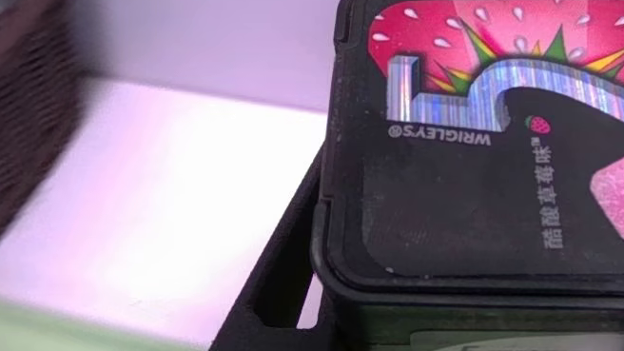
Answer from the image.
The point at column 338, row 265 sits 6 centimeters from the camera.
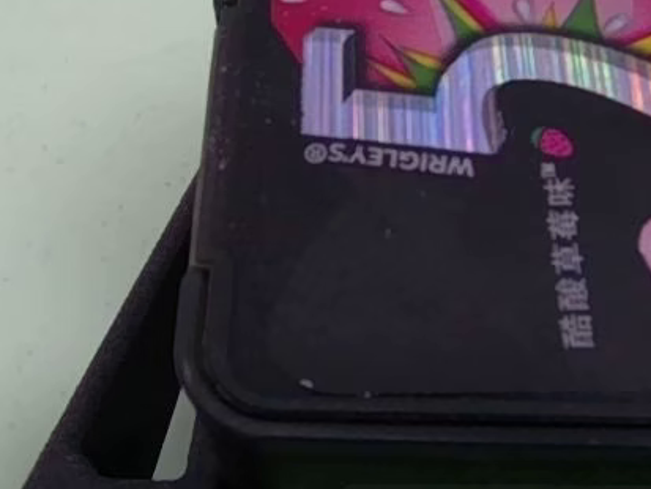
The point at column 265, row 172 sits 7 centimeters from the camera.
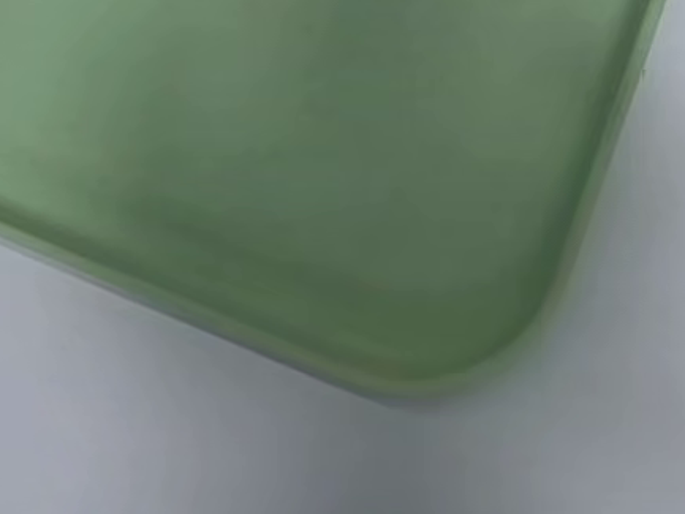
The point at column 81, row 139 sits 25 centimeters from the camera.
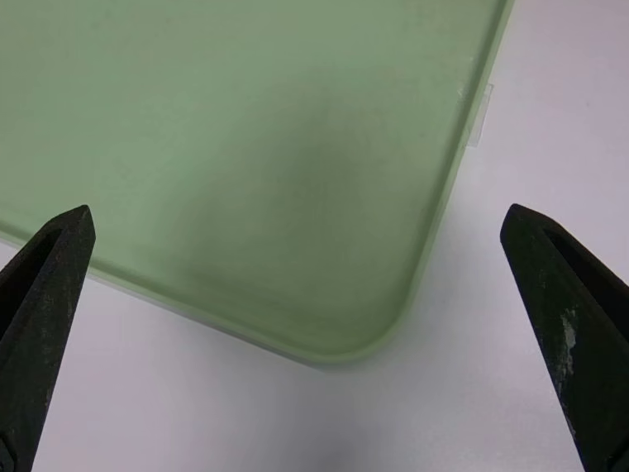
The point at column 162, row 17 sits 28 centimeters from the camera.
